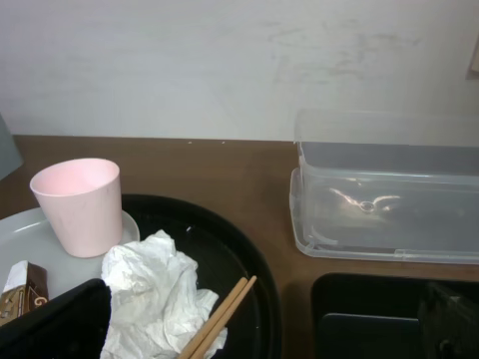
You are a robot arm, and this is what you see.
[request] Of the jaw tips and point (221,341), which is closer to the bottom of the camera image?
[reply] Point (221,341).
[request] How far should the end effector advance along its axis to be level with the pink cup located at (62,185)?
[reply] 22.5 cm.
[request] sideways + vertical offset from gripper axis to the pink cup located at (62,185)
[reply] Left 20.8 cm / down 7.4 cm.
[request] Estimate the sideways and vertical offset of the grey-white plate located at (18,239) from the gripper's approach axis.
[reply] Left 27.0 cm / down 13.7 cm.
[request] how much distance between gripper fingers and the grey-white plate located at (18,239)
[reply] 37.3 cm.
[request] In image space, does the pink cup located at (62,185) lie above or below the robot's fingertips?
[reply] Above.
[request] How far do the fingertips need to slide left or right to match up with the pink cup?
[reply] Left 20.8 cm.
